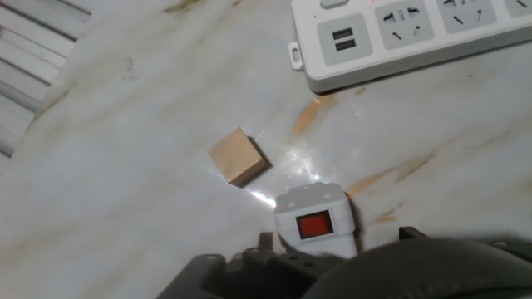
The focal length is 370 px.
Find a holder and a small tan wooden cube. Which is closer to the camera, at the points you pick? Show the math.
Holder: at (314, 220), depth ~ 20.7 cm
Small tan wooden cube: at (238, 155), depth ~ 26.7 cm
Compare the depths: 20.7 < 26.7
Closer: holder
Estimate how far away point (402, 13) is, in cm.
26.4
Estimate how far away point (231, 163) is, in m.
0.27
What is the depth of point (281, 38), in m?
0.31
